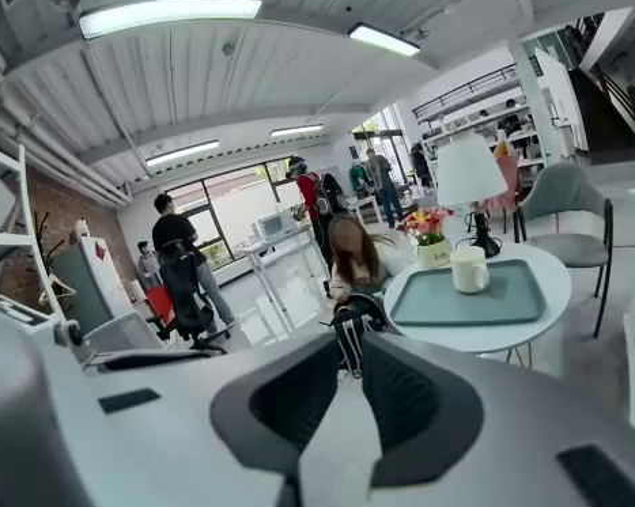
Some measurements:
The surface at (x=414, y=204) is at a depth of 4.43 m.
The surface at (x=230, y=318) is at a depth of 2.50 m.
The surface at (x=533, y=204) is at a depth of 0.74 m.
The surface at (x=450, y=128) is at a depth of 2.67 m.
